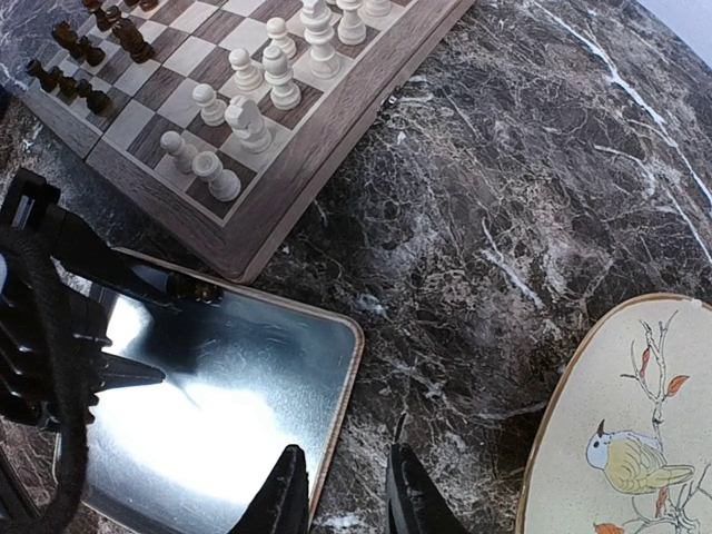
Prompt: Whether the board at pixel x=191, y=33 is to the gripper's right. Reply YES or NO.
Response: NO.

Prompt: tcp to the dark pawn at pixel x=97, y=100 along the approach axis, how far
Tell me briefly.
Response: Still 173 mm.

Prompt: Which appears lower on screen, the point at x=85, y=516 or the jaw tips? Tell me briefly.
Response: In the photo, the point at x=85, y=516 appears lower than the jaw tips.

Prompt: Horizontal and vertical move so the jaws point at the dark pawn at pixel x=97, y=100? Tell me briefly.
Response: Go 172 mm to the left and 102 mm up.

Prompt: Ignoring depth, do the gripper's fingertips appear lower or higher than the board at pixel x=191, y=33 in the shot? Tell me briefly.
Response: In the shot, the gripper's fingertips appear lower than the board at pixel x=191, y=33.

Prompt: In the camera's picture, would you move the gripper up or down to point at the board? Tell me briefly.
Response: Up, toward the board.

